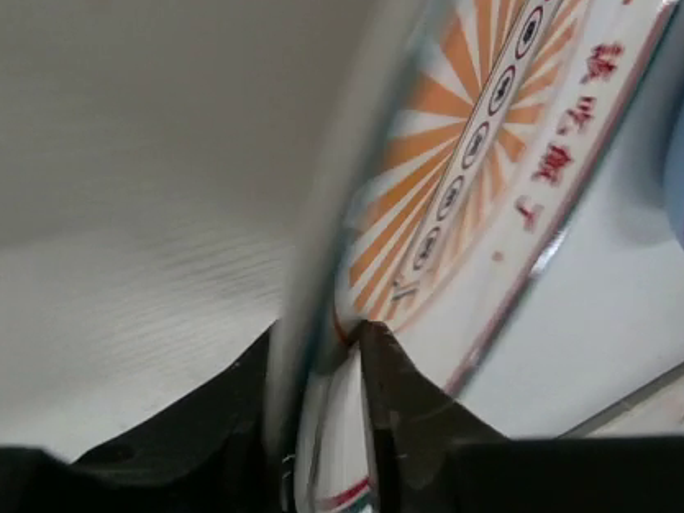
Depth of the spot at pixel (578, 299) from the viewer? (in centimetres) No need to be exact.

It's roughly 33 centimetres from the lens.

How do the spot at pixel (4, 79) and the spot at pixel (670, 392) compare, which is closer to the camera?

Should be the spot at pixel (4, 79).

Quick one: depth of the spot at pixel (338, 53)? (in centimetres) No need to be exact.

Around 15 centimetres.

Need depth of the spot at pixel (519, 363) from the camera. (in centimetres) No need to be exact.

Close to 34 centimetres.

